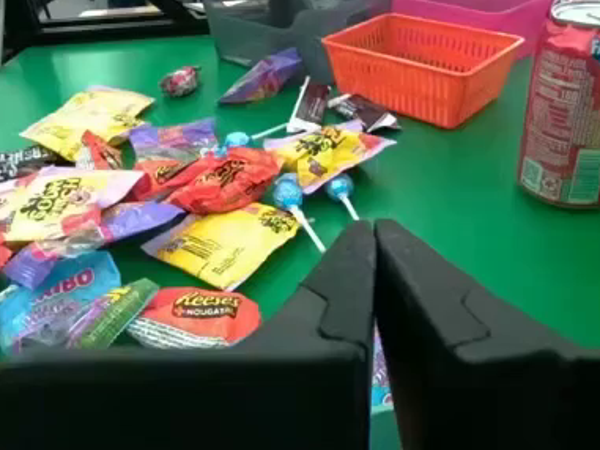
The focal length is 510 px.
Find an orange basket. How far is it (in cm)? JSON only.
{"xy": [410, 66], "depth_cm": 40.4}
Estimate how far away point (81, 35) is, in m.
0.718
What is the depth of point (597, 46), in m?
0.275
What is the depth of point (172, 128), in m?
0.444
